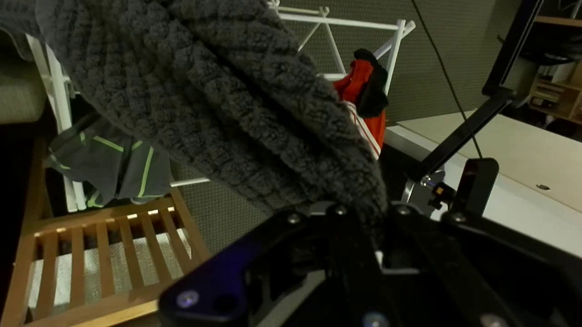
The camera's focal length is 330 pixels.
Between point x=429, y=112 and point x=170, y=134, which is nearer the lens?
point x=170, y=134

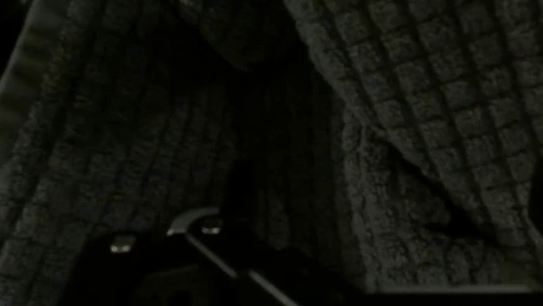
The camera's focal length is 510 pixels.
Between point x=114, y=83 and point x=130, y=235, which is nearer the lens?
point x=130, y=235

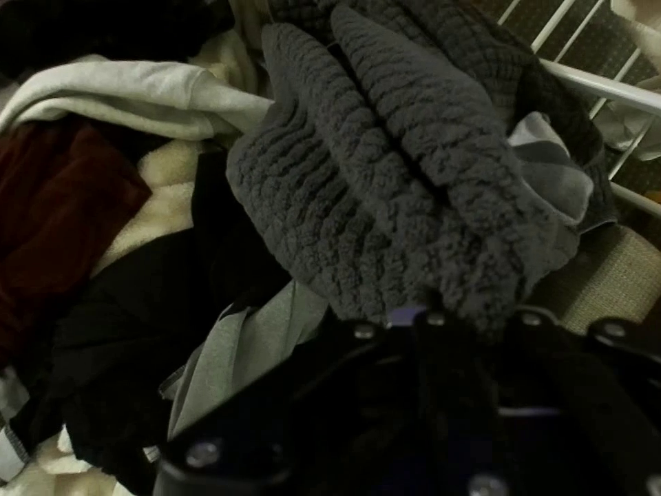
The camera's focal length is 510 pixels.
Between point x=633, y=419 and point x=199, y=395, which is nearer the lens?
point x=633, y=419

